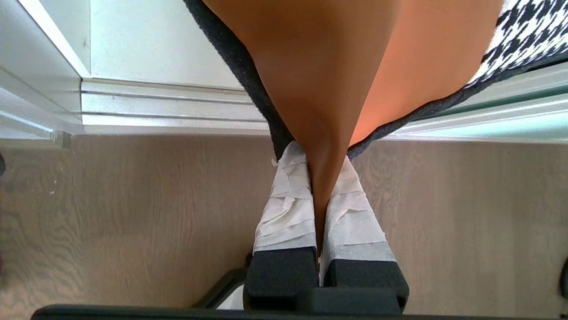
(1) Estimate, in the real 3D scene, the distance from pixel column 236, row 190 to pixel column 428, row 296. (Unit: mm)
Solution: 959
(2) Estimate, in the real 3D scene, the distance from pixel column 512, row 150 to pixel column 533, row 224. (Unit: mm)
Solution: 450
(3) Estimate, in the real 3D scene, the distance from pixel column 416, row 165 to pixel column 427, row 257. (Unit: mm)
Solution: 393
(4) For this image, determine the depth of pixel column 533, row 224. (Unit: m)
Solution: 1.42
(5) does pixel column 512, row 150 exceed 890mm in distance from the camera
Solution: yes
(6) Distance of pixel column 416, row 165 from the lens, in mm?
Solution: 1057
